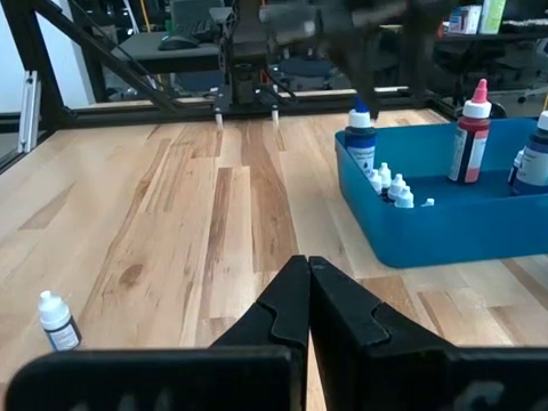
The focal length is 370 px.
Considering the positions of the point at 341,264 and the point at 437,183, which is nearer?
the point at 341,264

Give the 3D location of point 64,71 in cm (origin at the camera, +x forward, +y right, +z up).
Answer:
(295.6, -168.0, 107.6)

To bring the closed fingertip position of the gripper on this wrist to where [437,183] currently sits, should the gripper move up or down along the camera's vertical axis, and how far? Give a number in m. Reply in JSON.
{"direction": "up", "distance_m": 0.047}

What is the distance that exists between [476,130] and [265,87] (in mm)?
424

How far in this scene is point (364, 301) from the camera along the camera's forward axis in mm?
74

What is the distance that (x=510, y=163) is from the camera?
0.478 m

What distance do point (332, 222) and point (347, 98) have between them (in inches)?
18.02

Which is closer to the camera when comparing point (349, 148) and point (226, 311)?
point (226, 311)

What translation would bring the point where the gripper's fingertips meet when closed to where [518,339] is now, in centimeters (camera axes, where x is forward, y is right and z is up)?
(14.7, 16.1, -7.5)

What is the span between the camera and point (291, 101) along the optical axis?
76.1cm

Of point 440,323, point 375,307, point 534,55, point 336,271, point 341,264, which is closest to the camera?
point 375,307

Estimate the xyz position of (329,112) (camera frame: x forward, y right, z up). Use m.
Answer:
(0.739, 0.110, 0.185)

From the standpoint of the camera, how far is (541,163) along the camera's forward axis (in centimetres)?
38.4

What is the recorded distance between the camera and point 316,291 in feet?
0.277

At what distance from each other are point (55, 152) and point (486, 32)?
2.520 m

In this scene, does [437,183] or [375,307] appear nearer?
[375,307]

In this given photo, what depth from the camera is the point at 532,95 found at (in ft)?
11.443

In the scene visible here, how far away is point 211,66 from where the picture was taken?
1.104 metres

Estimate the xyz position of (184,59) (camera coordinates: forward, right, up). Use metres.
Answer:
(1.078, -0.261, 0.423)

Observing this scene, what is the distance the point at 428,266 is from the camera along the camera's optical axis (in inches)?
12.87

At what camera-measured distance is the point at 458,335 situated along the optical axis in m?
0.262

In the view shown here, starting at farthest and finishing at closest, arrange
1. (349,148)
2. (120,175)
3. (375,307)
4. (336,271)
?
(120,175), (349,148), (336,271), (375,307)

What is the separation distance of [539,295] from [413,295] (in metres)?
0.098

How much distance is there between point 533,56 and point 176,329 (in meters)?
4.196

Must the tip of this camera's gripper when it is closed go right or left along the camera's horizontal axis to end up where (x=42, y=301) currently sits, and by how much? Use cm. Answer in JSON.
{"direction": "left", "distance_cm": 16.7}

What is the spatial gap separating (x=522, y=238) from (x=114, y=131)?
0.658 meters

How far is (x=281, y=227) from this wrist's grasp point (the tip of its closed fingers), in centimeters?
28.1
